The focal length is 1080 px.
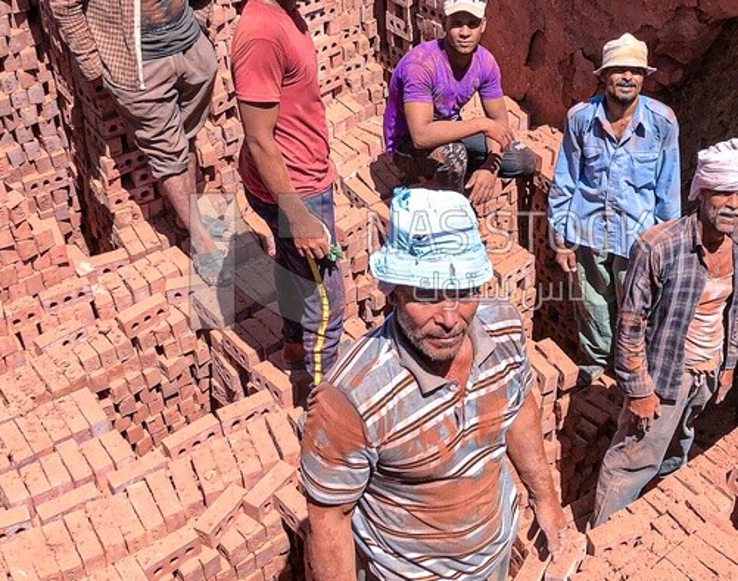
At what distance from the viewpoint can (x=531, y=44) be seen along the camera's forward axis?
832 centimetres

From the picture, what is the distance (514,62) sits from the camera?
853 centimetres

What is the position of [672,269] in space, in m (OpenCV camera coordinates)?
(1.49, -0.10, 5.27)

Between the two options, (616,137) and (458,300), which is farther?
(616,137)

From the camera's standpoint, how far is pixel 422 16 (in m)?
8.53

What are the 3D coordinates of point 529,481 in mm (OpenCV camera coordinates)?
(629, 746, 4235)

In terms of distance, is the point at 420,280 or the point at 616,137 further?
the point at 616,137

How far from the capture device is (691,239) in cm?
522

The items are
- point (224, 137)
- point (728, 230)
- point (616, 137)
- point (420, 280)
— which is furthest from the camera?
point (224, 137)

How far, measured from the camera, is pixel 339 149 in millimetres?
7799

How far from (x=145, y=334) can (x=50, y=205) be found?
8.24ft

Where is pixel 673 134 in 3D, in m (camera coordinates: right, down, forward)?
(1.74, -0.89, 6.09)

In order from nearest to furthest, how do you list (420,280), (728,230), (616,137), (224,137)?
1. (420,280)
2. (728,230)
3. (616,137)
4. (224,137)

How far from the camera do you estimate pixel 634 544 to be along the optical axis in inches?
212

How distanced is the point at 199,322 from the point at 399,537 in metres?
3.24

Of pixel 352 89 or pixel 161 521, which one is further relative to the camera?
pixel 352 89

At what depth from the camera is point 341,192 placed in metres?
7.32

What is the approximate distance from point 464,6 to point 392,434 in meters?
3.18

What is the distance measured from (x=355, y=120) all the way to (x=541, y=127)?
1390mm

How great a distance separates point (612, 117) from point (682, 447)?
1950mm

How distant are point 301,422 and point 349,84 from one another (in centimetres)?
394

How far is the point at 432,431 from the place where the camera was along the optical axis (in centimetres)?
364

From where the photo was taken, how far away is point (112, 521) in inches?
209
